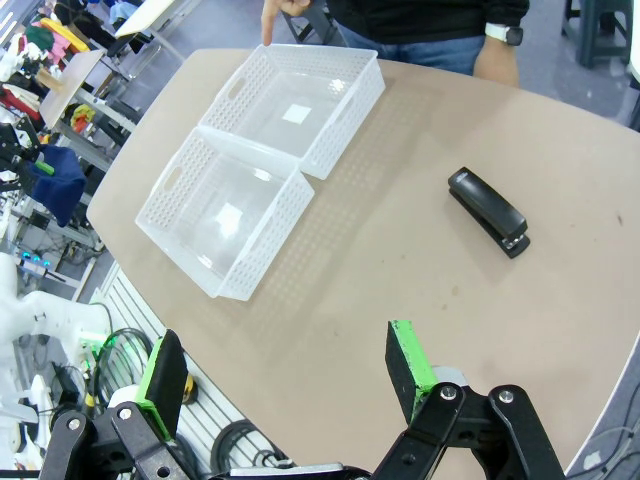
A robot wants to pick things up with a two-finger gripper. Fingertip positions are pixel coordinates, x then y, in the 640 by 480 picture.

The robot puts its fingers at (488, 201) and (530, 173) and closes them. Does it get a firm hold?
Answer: No

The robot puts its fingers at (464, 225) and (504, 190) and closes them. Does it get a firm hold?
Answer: Yes

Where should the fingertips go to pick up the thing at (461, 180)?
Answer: [[468, 227], [504, 192]]

